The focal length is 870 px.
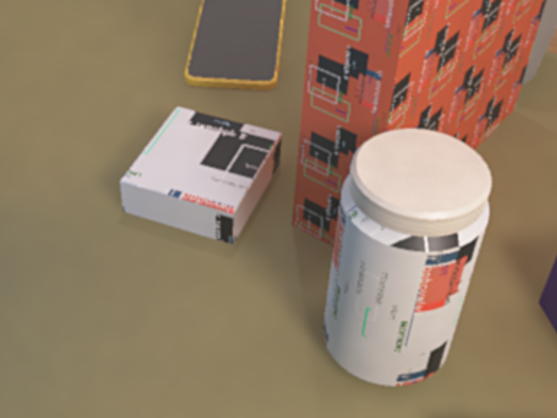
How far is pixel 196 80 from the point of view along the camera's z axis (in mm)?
665

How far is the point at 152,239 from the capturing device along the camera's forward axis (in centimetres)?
54.8

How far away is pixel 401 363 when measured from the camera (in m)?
0.457

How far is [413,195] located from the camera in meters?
0.398

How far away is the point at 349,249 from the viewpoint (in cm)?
42.4

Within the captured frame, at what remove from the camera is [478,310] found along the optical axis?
20.50 inches

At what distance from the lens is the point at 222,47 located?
698 millimetres

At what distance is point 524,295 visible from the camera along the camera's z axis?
0.531 meters

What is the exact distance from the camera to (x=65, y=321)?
1.625ft

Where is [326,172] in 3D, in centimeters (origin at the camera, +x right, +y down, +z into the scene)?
(2.7, -2.1, 51.7)

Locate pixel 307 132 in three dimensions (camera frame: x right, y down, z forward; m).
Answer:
(0.016, -0.044, 0.508)
